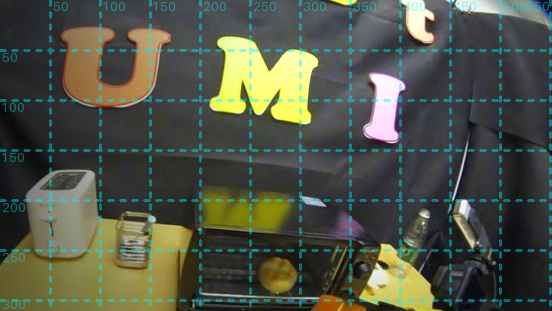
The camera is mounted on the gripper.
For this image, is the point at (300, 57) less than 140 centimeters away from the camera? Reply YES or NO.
YES.

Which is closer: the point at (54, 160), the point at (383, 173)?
point at (54, 160)

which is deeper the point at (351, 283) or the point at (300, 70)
point at (300, 70)

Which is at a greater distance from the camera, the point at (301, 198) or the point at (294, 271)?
point at (301, 198)

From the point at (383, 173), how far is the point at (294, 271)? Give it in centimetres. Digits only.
68.1

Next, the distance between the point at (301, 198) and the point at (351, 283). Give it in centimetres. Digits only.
21.9

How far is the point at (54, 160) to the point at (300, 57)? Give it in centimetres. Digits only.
80.8

